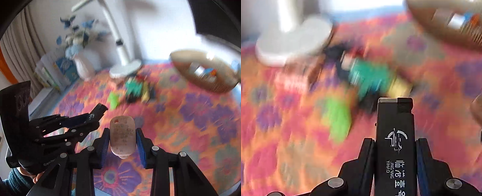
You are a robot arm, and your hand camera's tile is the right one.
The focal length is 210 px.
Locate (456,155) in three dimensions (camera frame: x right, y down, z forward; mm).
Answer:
(100, 63, 196)

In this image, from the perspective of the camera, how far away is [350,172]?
0.303 feet

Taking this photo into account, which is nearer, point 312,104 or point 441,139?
point 441,139

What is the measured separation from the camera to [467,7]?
0.422 metres

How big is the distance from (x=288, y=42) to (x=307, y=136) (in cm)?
19.8

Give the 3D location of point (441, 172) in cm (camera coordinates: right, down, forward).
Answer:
(3.5, 3.5, 8.4)

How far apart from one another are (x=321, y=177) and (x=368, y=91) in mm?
110

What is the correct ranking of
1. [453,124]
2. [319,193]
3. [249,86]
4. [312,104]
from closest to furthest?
[319,193] < [453,124] < [312,104] < [249,86]

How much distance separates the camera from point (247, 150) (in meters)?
0.211

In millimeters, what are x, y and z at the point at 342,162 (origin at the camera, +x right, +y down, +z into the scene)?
(-21, 65, 201)

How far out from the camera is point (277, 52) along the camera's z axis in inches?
12.87

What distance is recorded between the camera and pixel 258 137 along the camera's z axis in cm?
22.5

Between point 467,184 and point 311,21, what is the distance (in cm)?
40.6

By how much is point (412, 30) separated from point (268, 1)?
328mm

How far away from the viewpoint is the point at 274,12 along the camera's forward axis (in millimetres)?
420

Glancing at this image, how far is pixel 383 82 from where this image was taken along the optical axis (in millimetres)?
241

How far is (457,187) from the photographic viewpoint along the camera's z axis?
7.1cm

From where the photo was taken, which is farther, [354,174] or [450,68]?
[450,68]

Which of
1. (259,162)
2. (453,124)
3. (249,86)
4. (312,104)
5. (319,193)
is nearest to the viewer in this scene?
(319,193)

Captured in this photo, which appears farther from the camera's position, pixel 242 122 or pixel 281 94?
pixel 281 94

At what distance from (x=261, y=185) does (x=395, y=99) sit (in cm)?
16.5

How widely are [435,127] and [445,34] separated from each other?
15.2cm

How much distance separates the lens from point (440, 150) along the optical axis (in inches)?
7.98
